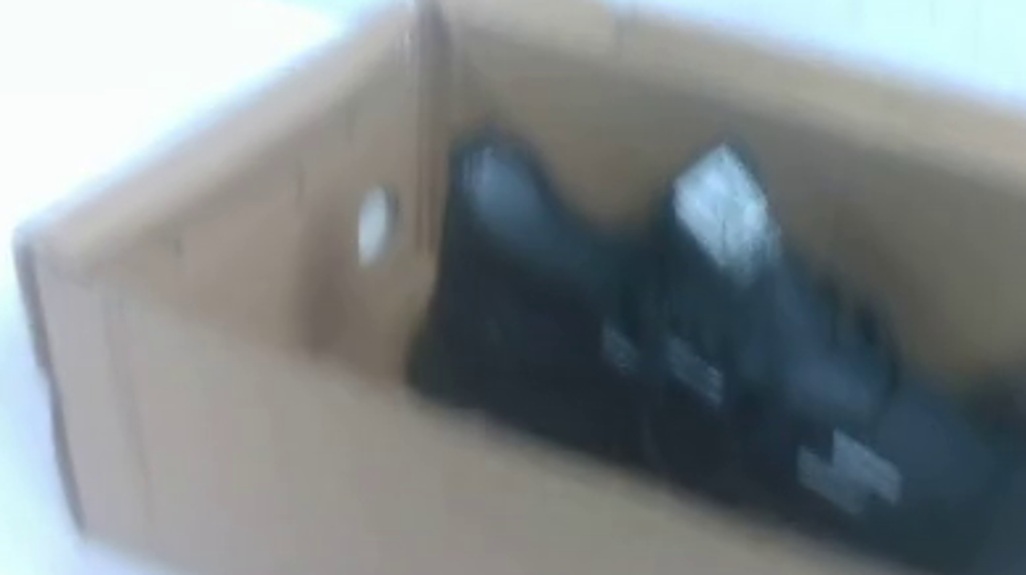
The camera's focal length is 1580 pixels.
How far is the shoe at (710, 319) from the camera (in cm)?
50.5
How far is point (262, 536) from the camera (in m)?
0.466
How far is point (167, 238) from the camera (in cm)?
48.6
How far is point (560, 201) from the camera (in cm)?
50.7
